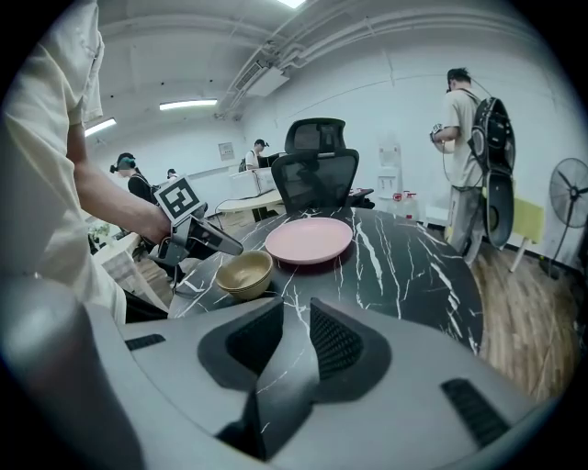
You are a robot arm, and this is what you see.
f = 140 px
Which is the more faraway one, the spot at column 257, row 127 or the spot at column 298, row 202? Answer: That would be the spot at column 257, row 127.
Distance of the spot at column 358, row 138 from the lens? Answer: I'd estimate 1.78 m.
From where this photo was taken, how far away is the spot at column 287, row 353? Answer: 0.16 m from the camera.
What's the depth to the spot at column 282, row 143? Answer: 2.97 m.
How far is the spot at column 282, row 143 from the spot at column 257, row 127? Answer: 1.23 m
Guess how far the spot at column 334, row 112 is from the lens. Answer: Its depth is about 1.84 m.
